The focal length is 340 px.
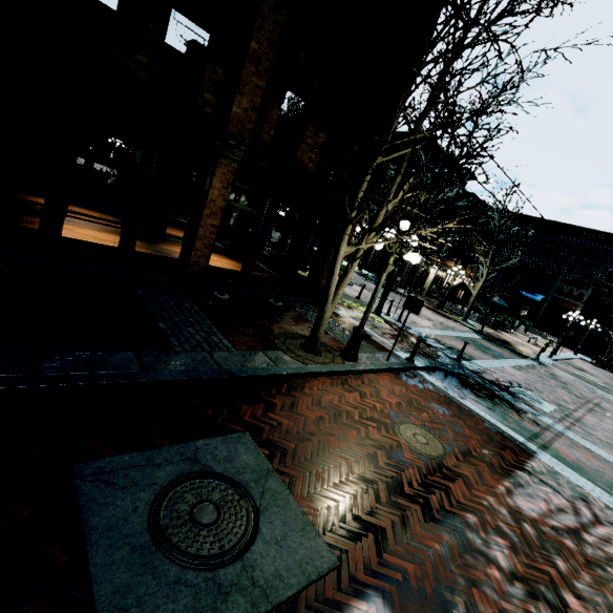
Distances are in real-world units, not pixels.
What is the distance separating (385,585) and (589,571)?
3.45m

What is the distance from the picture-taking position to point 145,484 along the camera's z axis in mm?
3541

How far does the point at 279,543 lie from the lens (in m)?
3.42

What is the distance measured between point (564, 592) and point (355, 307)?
11.8 m

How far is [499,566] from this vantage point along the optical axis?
4.10 metres

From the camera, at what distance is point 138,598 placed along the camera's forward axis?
8.60 ft

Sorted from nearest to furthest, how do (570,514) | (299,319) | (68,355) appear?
(68,355), (570,514), (299,319)

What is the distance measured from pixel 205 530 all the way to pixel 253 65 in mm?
9555

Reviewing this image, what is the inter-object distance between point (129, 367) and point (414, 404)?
19.5 feet

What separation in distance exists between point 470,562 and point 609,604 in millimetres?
1957

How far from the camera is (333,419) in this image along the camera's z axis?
5.96 metres

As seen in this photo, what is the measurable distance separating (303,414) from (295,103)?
67.3 feet

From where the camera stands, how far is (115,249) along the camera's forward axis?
8379mm

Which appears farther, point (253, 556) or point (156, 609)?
point (253, 556)

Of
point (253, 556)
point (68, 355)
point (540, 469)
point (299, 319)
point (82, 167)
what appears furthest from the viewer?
point (82, 167)

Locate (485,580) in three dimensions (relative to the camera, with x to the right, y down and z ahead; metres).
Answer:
(2.08, 3.18, 3.83)

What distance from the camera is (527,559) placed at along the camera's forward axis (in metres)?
4.36

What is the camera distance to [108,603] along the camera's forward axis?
2.54 metres

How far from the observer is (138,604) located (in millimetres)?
2588

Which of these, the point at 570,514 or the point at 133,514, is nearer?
the point at 133,514

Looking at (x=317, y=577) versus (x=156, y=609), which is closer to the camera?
(x=156, y=609)

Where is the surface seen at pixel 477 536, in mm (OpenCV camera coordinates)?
(2301, 3097, 4448)

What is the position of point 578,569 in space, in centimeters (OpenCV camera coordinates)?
(377, 363, 452)
